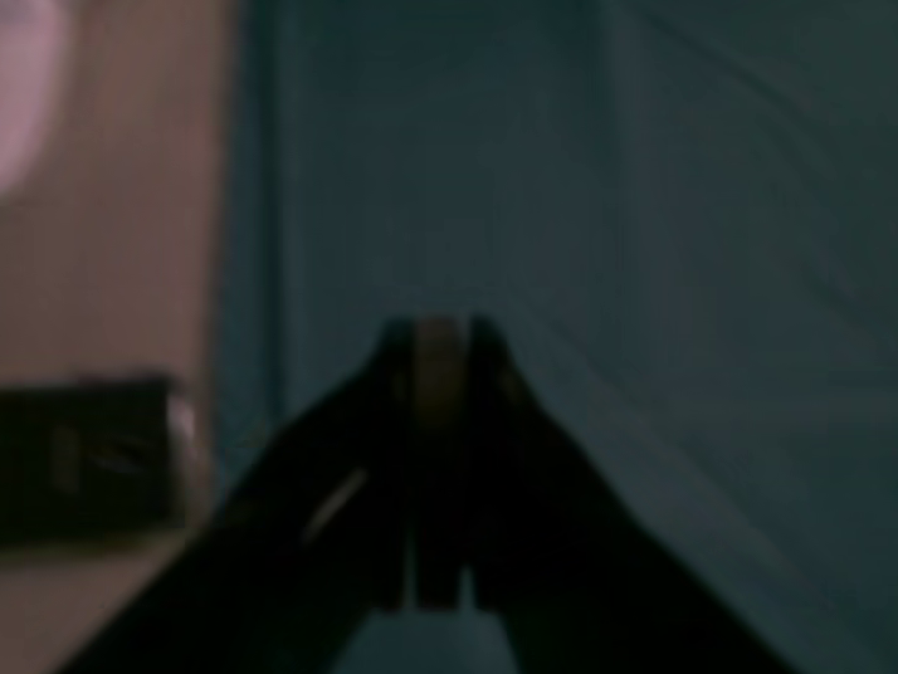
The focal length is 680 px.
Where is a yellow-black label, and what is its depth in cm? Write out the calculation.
Pixel: (11, 469)
Edges: (0, 390), (15, 545)
Size in pixels = sqrt((15 - 0)^2 + (545 - 390)^2) = 156 px
Actual size: about 6.5 cm
Depth = focal length * actual size / size in pixels = 680 * 6.5 / 156 = 28.3 cm
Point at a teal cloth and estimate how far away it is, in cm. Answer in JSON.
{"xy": [816, 279], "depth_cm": 26.9}
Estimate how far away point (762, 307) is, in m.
0.269
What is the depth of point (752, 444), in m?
0.259
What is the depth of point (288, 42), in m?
0.318
